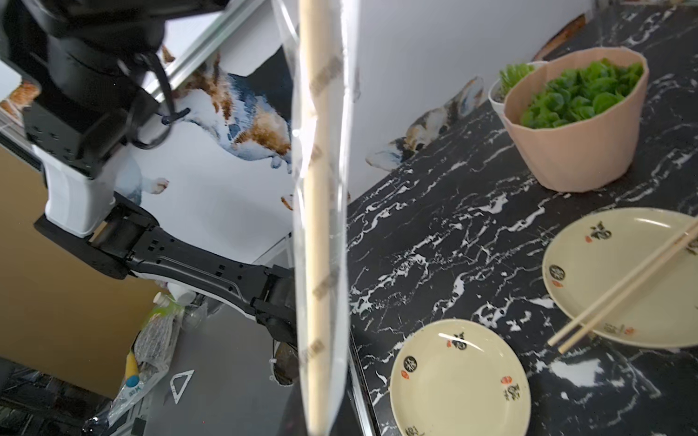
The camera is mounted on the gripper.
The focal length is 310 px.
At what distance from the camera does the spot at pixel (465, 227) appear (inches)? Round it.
20 in or so.

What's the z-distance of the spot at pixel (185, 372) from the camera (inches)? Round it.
It's 26 in away.

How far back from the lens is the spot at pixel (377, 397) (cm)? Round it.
The camera is 42 cm from the spot at pixel (377, 397).

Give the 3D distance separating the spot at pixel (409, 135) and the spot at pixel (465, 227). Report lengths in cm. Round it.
~29 cm

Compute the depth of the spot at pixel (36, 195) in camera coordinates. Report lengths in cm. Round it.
Approximately 67 cm.

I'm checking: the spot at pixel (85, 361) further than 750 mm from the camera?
Yes

